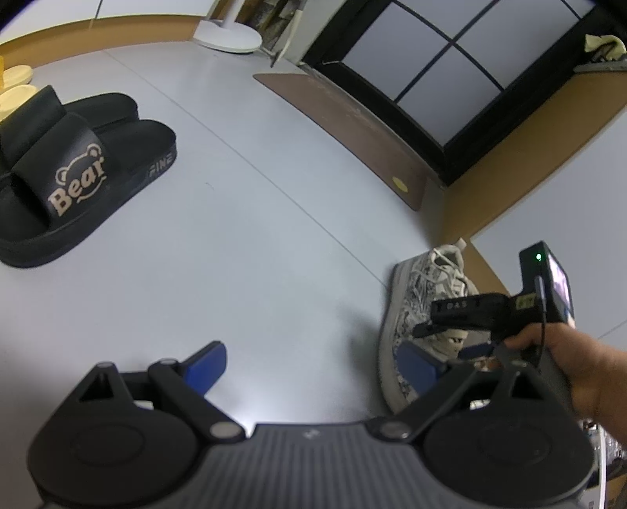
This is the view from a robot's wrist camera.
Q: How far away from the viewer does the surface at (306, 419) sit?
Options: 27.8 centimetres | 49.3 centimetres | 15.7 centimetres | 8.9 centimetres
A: 27.8 centimetres
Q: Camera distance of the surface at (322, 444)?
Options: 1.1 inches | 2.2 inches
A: 2.2 inches
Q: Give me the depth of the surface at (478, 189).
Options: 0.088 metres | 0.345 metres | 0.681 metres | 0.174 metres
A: 0.681 metres
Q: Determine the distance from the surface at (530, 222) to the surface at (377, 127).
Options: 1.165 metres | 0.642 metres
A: 0.642 metres
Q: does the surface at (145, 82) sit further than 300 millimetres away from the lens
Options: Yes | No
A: Yes
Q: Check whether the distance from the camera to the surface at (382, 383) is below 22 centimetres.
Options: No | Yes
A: No
